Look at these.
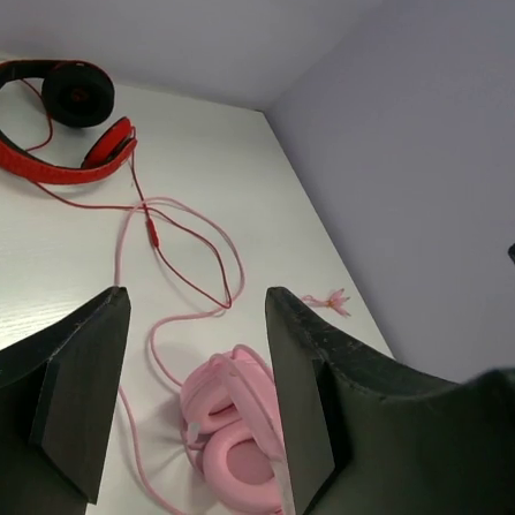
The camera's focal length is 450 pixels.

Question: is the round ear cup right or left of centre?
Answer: left

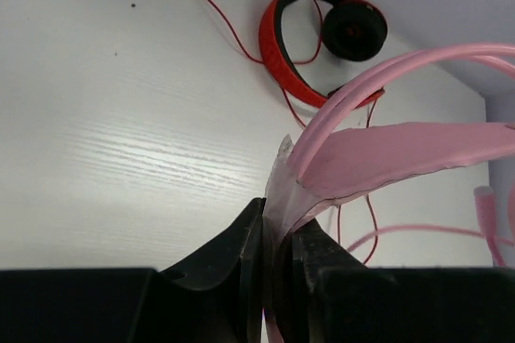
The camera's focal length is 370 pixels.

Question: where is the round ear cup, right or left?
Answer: right

